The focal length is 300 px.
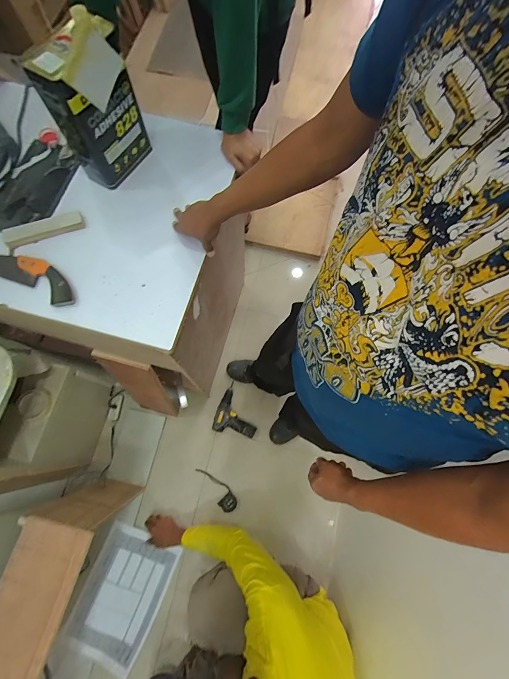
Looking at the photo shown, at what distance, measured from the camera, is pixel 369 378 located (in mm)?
293

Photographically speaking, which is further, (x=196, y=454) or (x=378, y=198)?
(x=196, y=454)

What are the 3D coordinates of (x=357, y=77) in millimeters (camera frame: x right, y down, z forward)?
(102, -257, 300)

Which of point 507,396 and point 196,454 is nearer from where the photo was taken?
point 507,396

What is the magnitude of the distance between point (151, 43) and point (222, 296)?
5.239 feet

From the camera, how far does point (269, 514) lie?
1.280 meters

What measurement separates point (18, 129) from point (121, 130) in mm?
531

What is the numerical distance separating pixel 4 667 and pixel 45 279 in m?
0.879

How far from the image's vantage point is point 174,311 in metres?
0.661

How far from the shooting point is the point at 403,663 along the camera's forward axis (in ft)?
2.602

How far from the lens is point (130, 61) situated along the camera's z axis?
1.609 meters

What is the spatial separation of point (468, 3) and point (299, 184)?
0.316 m

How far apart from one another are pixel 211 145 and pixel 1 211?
1.758 feet

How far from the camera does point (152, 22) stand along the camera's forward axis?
1.678 metres

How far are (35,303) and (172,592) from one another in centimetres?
119.2

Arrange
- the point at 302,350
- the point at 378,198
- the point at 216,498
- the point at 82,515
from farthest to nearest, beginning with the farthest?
1. the point at 216,498
2. the point at 82,515
3. the point at 302,350
4. the point at 378,198

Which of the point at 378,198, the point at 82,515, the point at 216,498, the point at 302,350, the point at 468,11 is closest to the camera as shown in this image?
the point at 468,11

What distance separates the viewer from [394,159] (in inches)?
8.85

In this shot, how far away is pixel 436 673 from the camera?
0.698 meters

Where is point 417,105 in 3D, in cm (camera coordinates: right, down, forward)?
(10.9, -15.6, 20.3)

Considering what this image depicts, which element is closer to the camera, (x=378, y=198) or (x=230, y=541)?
(x=378, y=198)

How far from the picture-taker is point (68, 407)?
1341 millimetres

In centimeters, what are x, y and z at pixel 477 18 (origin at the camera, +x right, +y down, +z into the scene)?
(12.0, -17.3, 16.4)
